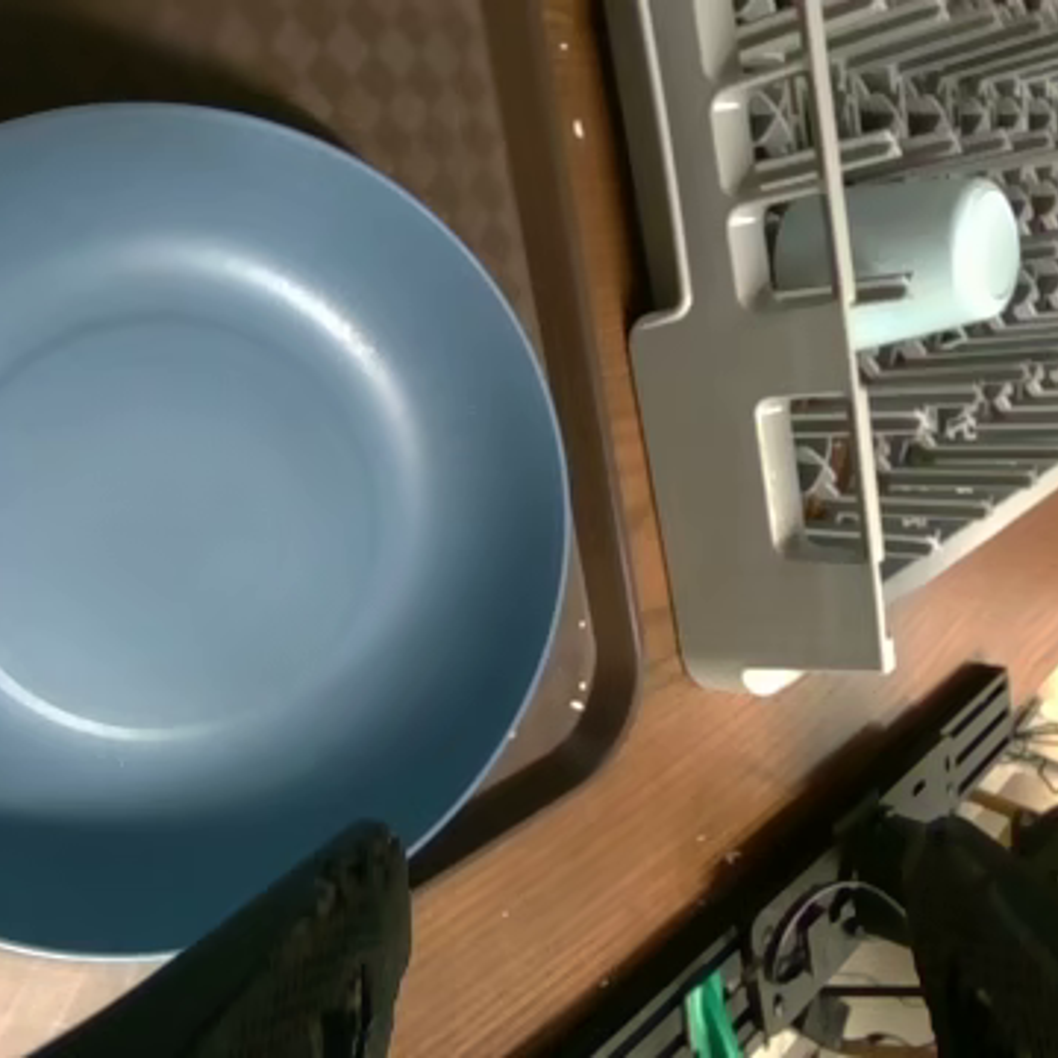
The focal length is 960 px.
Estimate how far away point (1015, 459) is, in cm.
53.3
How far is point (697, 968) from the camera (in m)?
0.41
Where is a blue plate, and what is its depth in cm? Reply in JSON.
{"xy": [136, 539], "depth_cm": 25.6}
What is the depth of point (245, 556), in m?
0.28
